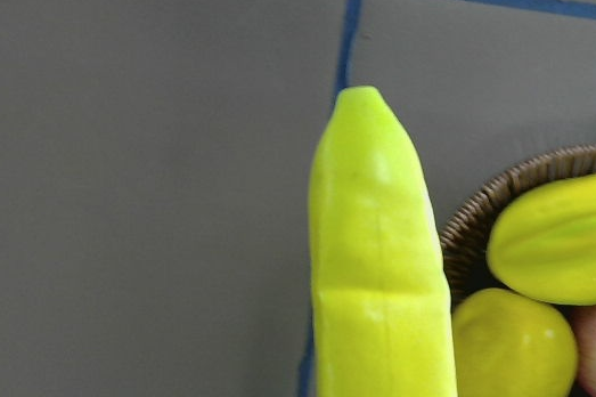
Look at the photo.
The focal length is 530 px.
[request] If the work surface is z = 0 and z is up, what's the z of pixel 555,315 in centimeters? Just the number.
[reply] 6.3
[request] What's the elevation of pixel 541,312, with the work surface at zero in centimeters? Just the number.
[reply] 6.6
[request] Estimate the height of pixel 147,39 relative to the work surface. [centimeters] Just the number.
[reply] 0.0
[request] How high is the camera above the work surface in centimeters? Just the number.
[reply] 34.6
